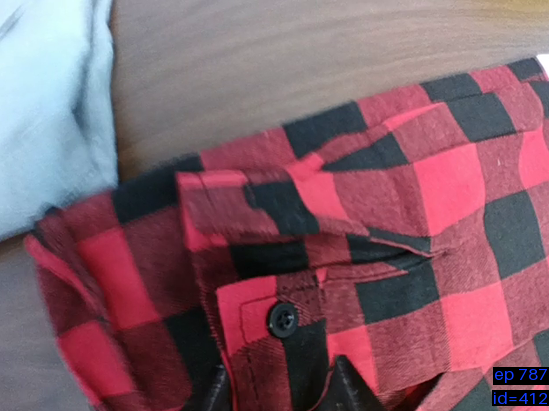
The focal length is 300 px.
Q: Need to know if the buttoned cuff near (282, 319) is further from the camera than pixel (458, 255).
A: no
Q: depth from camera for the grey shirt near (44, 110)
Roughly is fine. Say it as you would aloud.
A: eleven centimetres
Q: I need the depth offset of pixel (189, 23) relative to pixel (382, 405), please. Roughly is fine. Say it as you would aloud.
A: nine centimetres
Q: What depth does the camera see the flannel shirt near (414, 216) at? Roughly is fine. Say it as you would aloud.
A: twelve centimetres
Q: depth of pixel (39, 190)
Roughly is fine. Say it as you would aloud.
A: ten centimetres
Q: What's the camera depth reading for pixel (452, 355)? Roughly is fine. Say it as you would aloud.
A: ten centimetres
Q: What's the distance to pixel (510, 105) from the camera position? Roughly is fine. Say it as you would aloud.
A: thirteen centimetres
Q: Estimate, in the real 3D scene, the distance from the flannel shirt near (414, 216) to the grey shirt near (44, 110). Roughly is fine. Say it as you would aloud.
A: seventeen centimetres
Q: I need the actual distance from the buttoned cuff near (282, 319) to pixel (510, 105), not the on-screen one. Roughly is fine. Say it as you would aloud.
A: seventeen centimetres
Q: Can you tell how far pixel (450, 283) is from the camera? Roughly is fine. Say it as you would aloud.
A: eleven centimetres
